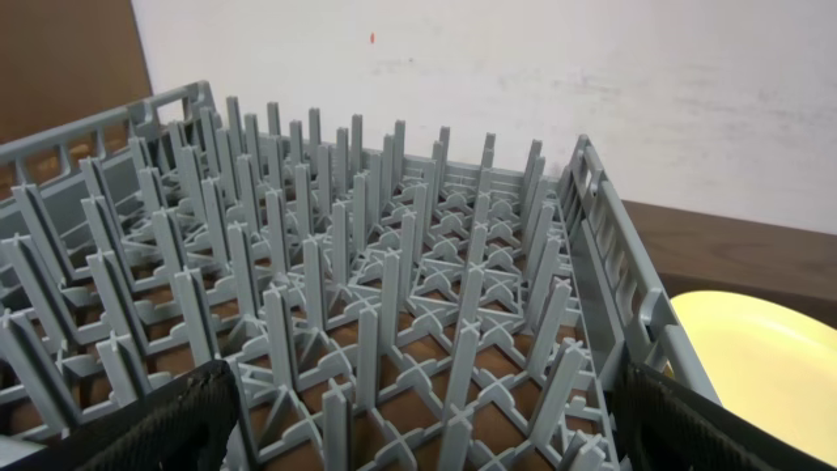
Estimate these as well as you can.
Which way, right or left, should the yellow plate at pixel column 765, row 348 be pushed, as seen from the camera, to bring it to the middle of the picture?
left
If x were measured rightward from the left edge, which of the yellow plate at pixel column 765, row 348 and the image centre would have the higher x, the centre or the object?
the object
